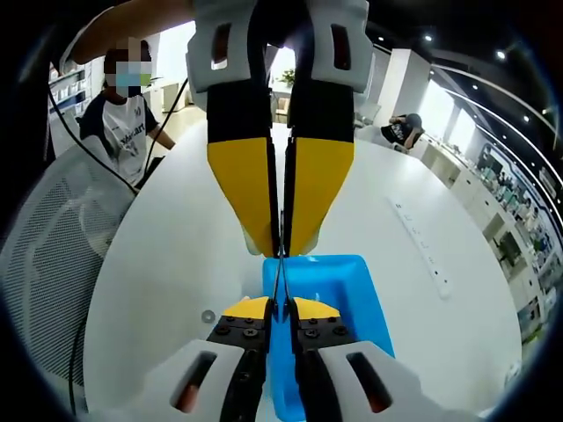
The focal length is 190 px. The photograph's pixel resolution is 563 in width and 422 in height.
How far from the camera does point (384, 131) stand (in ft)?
6.249

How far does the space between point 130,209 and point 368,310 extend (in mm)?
403

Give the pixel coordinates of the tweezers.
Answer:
(280,265)

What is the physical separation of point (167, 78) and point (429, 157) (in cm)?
532.6

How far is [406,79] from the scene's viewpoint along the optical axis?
8.104ft

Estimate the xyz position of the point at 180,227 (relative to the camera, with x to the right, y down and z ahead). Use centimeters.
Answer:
(-15.9, 1.9, 25.7)

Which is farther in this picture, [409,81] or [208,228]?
[409,81]

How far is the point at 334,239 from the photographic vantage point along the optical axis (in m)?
0.297

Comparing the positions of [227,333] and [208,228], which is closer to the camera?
[227,333]

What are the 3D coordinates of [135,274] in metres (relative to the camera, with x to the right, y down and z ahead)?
(-0.199, 0.080, 0.183)

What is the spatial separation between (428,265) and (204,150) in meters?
0.599

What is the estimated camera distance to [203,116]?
2.966 m

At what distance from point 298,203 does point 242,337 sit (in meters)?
0.060

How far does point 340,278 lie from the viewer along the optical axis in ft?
0.747

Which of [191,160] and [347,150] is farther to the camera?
[191,160]

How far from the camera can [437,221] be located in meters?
0.413

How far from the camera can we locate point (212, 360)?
0.050 m

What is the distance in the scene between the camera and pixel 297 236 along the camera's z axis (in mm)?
71
